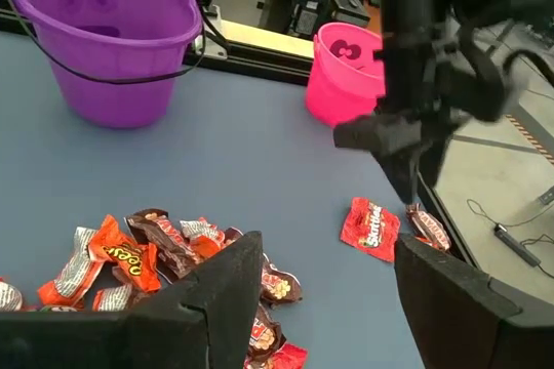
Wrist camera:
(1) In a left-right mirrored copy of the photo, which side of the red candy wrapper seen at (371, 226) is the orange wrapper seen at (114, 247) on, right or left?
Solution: right
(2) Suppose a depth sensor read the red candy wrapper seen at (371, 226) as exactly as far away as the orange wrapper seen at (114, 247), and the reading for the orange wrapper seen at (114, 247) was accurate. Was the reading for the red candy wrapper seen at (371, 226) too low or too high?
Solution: too low
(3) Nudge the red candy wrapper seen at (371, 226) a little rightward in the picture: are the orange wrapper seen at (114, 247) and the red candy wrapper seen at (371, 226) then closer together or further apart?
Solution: further apart
